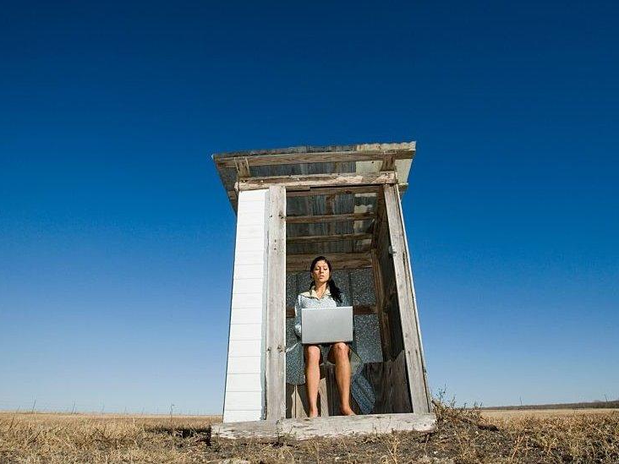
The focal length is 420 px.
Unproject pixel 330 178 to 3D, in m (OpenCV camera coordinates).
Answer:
(0.32, -0.79, 6.16)

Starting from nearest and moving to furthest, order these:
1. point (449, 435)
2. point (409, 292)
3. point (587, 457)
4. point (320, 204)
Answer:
point (587, 457) < point (449, 435) < point (409, 292) < point (320, 204)

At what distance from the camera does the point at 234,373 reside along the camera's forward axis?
16.0 ft

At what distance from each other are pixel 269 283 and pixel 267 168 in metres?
1.79

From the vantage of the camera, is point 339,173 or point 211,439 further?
point 339,173

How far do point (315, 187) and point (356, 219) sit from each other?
148 cm

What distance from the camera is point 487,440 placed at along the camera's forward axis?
3933mm

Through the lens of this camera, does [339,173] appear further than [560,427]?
Yes

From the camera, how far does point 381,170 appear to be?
6151 millimetres

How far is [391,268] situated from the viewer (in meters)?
5.87

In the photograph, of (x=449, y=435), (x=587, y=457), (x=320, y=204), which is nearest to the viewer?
(x=587, y=457)

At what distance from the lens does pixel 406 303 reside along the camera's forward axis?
5.23 meters

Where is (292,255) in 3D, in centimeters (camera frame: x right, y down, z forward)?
(-34, 48, 859)

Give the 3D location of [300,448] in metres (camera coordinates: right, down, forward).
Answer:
(-0.08, 2.04, 3.93)

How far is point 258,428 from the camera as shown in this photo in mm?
4378

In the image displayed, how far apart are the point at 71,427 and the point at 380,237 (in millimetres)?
5359

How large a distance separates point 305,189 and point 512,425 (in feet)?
13.8

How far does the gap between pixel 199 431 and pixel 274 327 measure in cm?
170

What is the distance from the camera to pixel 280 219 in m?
5.93

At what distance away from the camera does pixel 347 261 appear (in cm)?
849

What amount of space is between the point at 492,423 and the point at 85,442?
4.52 metres

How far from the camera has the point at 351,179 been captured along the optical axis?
6.14 m
